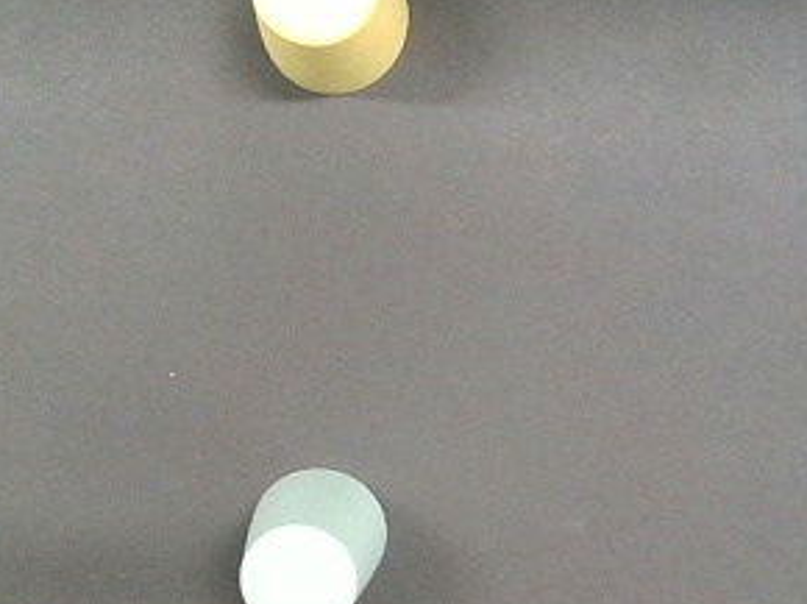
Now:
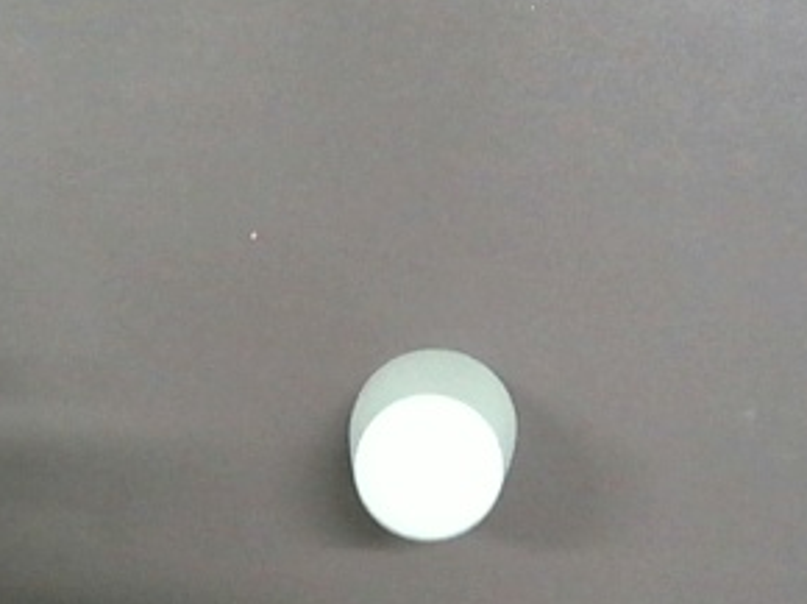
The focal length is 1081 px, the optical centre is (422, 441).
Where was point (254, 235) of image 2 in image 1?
[172, 374]
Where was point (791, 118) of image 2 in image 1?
[609, 288]
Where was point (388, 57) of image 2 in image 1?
[281, 234]
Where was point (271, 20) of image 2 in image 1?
[185, 203]
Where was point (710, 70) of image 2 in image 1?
[544, 249]
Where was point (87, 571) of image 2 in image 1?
out of view
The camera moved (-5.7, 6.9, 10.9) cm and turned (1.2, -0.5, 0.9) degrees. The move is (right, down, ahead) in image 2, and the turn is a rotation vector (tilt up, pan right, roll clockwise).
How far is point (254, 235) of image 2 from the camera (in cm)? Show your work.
Match in image 1: (172, 374)
Lens distortion: small
Without the rotation = (172, 374) rotated by (-1.2, 0.5, -0.9) degrees = (181, 401)
Shift in y = 401 - 235 = 166 px
Pixels from centre = 401 - 441 = -40 px
Depth = (focal length * move down - pixels from centre * move ahead) / shift = (1081 * 6.9 - (-40) * 10.9) / 166 = (7458.9 - (-436)) / 166 = 7894.9 / 166 = 47.6 cm
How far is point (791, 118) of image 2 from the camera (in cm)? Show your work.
Match in image 1: (609, 288)
Lens distortion: small
Without the rotation = (609, 288) rotated by (-1.2, 0.5, -0.9) degrees = (616, 308)
Shift in y = 308 - 118 = 190 px
Pixels from centre = 308 - 441 = -133 px
Depth = (focal length * move down - pixels from centre * move ahead) / shift = (1081 * 6.9 - (-133) * 10.9) / 190 = (7458.9 - (-1449.7)) / 190 = 8908.6 / 190 = 46.9 cm
